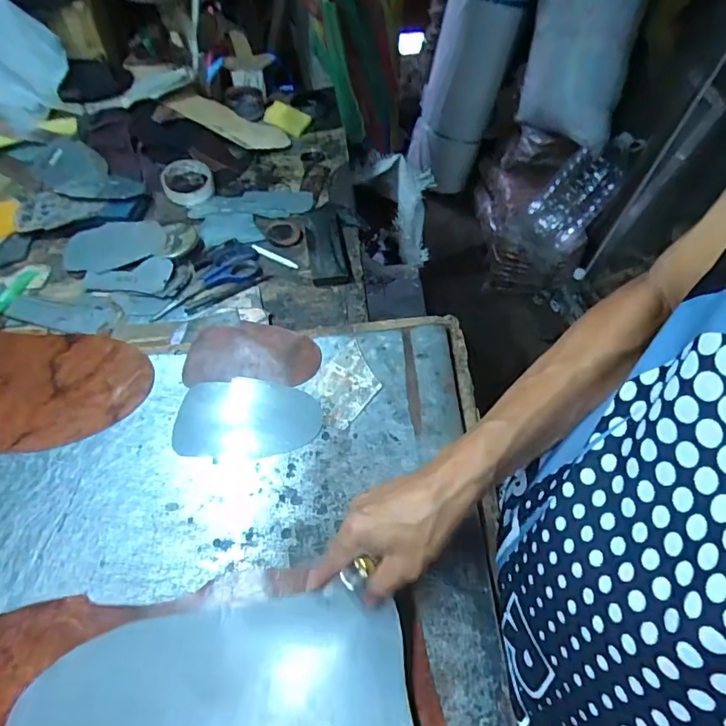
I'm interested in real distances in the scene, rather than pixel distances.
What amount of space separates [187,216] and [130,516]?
54.1 cm

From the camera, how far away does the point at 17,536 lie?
489mm

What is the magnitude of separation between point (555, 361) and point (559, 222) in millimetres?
1436

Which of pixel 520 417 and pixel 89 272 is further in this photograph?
pixel 89 272

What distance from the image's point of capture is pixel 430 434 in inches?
20.15

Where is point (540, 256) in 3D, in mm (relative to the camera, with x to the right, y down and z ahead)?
(615, -368, 1688)

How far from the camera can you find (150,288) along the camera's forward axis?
2.306 ft

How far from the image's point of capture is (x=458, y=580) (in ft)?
1.429

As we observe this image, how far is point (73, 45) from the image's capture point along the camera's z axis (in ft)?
3.165

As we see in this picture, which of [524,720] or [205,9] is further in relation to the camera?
[205,9]

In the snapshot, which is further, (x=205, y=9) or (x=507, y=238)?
(x=507, y=238)

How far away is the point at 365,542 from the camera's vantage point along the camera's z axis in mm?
359

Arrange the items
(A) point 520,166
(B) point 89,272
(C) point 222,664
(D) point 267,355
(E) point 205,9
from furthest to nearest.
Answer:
(A) point 520,166
(E) point 205,9
(B) point 89,272
(D) point 267,355
(C) point 222,664

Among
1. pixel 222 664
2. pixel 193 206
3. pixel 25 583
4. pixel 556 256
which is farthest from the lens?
pixel 556 256

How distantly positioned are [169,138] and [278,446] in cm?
69.1

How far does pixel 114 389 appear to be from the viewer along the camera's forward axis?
0.578m

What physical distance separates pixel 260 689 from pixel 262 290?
0.479m

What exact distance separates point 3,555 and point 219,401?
25.0 cm

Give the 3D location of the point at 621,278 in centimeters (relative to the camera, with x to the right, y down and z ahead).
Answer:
(91.4, -30.0, 172.4)

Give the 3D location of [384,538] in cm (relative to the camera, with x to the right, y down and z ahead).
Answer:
(1.5, 12.7, 35.4)

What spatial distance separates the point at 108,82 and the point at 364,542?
111.8 cm

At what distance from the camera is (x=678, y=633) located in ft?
0.684

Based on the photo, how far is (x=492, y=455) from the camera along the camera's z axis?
35.6 centimetres
